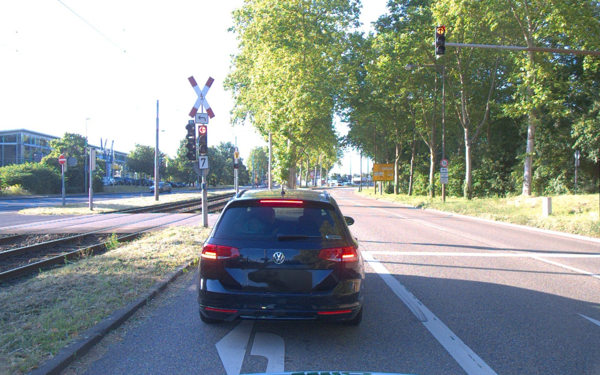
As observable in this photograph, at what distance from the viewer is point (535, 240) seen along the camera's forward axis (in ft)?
50.3

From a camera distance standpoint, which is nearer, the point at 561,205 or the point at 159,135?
the point at 561,205

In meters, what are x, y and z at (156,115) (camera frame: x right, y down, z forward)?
(-12.52, -5.55, 42.53)

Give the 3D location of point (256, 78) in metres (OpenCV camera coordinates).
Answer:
(-4.07, -8.55, 42.67)

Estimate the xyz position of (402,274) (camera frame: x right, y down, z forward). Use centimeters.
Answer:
(174, 153, 901)

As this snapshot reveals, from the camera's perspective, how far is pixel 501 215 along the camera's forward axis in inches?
932

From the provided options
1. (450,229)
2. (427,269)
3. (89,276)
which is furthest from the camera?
(450,229)

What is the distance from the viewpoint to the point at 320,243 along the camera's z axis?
15.8ft

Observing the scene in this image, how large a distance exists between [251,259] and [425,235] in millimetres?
12316

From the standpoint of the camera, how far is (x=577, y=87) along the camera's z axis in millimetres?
36877

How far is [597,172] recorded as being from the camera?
117 feet

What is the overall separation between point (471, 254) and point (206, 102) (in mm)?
8750

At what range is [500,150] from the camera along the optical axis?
5017 cm

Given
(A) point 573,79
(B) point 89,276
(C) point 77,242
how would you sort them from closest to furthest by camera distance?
(B) point 89,276 < (C) point 77,242 < (A) point 573,79

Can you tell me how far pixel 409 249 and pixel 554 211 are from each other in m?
13.5

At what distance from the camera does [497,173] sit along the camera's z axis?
50470mm

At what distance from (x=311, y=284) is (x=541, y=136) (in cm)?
3838

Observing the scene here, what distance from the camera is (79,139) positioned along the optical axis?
72213mm

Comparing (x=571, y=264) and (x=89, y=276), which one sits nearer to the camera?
(x=89, y=276)

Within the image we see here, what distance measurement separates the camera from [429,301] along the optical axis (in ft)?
22.9

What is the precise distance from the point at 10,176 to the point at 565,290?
63.9 meters

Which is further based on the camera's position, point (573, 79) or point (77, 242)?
point (573, 79)

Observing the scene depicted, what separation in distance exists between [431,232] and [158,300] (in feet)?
41.5
